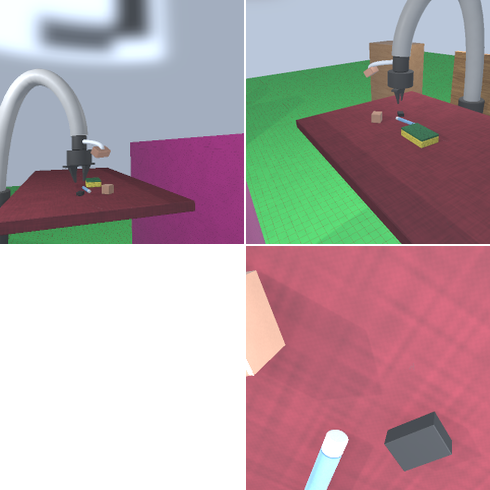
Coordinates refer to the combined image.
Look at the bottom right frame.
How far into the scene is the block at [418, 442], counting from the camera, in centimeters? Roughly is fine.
15 cm

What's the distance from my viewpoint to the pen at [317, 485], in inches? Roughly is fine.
7 in

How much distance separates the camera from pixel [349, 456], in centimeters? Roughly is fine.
18 cm

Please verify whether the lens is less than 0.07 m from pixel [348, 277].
No

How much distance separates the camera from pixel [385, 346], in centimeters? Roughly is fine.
15 cm

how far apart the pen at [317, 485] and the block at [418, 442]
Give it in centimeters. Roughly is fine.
6 cm

